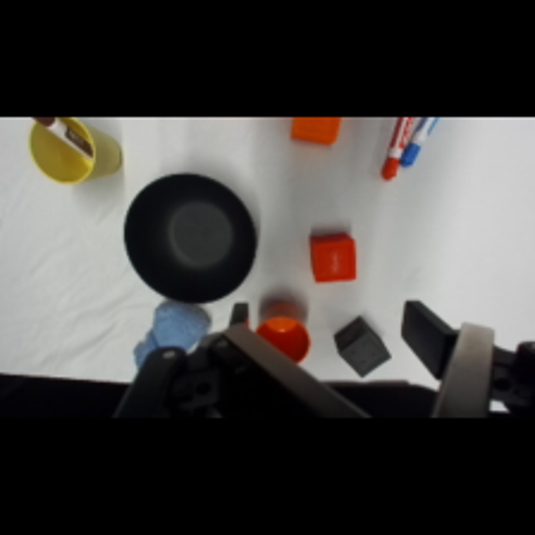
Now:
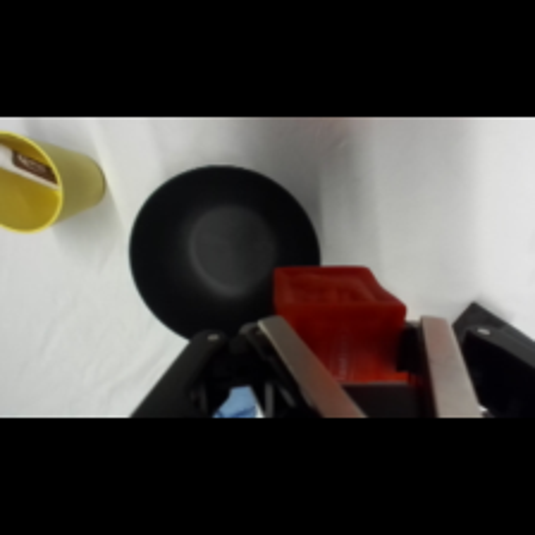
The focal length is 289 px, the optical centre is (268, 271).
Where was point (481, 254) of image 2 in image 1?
[369, 284]
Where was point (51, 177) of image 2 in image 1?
[89, 152]
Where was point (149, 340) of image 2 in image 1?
[120, 285]
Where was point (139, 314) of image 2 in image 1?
[119, 262]
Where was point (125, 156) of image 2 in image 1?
[141, 147]
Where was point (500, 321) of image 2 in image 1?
[372, 333]
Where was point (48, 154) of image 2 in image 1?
[91, 134]
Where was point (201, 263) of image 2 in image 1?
[176, 238]
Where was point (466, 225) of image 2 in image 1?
[364, 262]
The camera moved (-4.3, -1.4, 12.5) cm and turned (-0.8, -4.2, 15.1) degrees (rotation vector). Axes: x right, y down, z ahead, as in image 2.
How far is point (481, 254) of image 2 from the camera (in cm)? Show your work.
Match in image 1: (369, 284)
Lens distortion: small
Corrected for the turn = (369, 284) rotated by (0.8, 4.2, -15.1) degrees = (393, 250)
Parallax in x = 393 - 481 = -88 px
Pixels from centre = 393 - 268 = 125 px
Depth = (focal length × move right - pixels from centre × move ahead) / parallax = (289 × (-4.3) - 125 × 12.5) / (-88) = (-1242.7 - 1562.5) / (-88) = -2805.2 / (-88) = 31.9 cm
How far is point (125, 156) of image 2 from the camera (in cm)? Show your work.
Match in image 1: (141, 147)
Lens distortion: small
Corrected for the turn = (141, 147) rotated by (0.8, 4.2, -15.1) degrees = (137, 180)
Parallax in y = 180 - 156 = 24 px
Pixels from centre = 180 - 271 = -91 px
Depth = (focal length × move down - pixels from centre × move ahead) / parallax = (289 × (-1.4) - (-91) × 12.5) / 24 = (-404.6 - (-1137.5)) / 24 = 732.9 / 24 = 30.5 cm
